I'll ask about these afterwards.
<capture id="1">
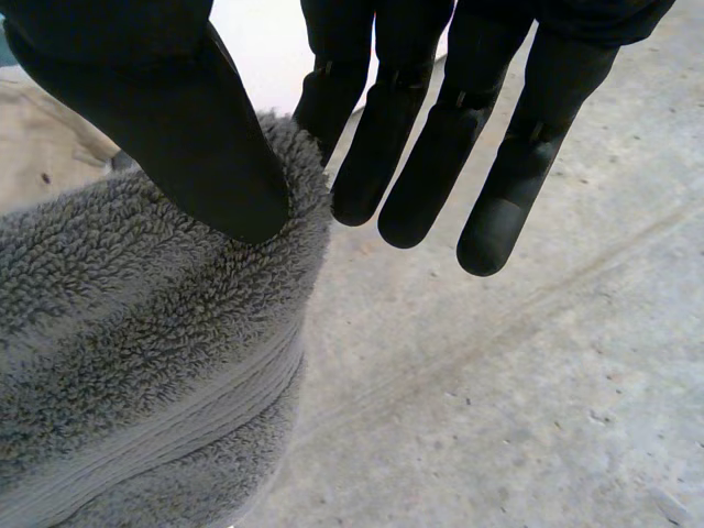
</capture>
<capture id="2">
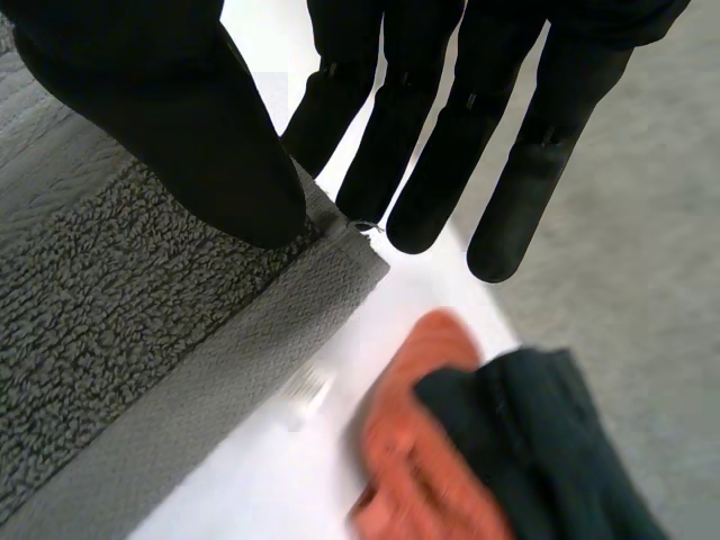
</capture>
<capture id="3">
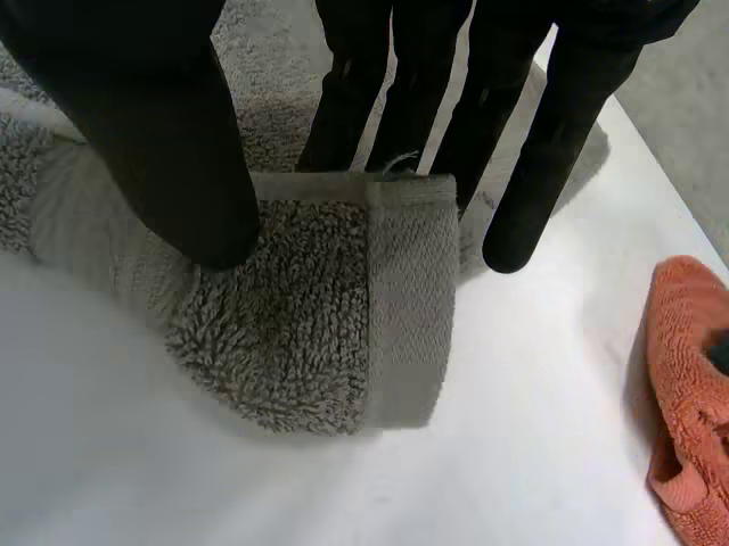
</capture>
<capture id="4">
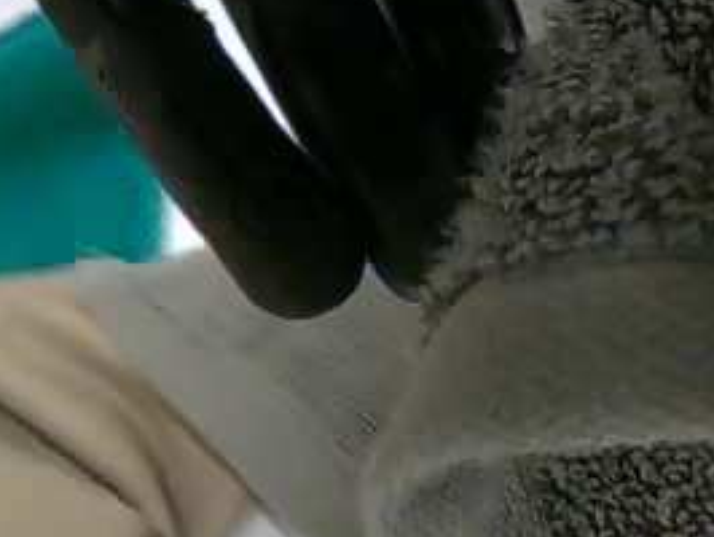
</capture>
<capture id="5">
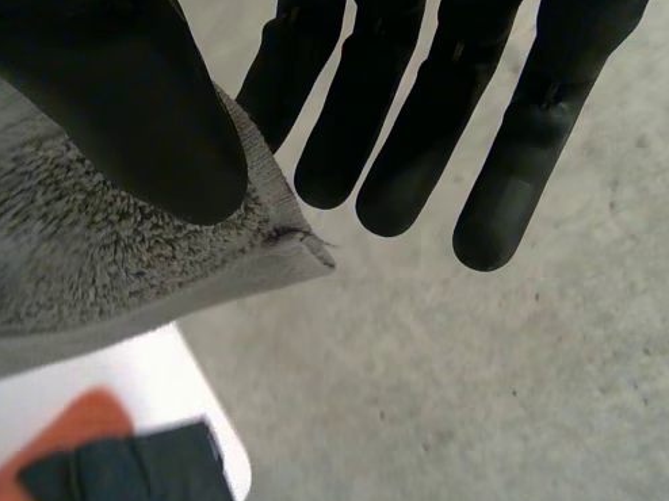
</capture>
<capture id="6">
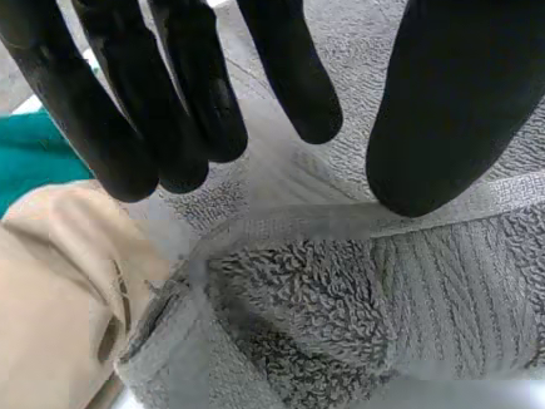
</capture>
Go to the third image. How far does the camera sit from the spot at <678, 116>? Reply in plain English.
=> Maybe 0.517 metres.
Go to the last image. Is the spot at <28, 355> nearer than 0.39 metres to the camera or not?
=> Yes.
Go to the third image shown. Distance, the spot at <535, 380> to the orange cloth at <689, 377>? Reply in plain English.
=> It comes to 0.089 metres.
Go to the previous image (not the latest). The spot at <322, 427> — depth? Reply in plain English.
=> It's about 0.755 metres away.
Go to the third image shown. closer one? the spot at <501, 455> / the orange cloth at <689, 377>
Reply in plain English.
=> The closer one is the spot at <501, 455>.
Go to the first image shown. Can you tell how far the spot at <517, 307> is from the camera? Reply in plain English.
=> The depth is 0.691 metres.
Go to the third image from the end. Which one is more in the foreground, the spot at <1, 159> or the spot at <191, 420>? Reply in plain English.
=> The spot at <191, 420>, it seems.
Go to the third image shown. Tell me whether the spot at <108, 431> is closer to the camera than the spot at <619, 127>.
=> Yes.
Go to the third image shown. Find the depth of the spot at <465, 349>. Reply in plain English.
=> The spot at <465, 349> sits about 0.195 metres away.
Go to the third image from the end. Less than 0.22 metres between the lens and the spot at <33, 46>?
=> No.
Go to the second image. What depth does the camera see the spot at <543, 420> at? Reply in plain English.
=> Estimated at 0.222 metres.
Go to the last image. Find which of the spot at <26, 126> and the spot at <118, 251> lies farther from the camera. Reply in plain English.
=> It would be the spot at <26, 126>.
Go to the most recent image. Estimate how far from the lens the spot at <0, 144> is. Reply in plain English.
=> Maybe 0.367 metres.
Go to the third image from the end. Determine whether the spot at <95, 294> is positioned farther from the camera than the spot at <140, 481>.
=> Yes.
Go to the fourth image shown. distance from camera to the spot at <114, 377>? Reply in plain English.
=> About 0.276 metres.
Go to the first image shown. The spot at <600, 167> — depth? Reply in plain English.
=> It's about 0.747 metres away.
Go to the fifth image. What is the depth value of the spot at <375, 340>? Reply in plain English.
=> Estimated at 0.712 metres.
